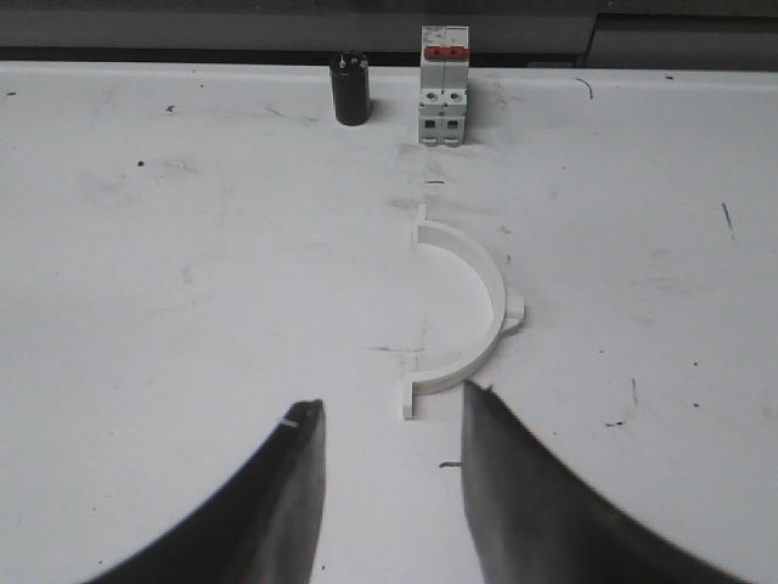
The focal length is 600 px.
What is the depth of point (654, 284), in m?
0.403
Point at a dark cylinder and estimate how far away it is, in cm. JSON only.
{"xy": [347, 66], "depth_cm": 45.6}
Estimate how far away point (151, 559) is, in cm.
6.6
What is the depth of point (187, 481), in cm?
34.1
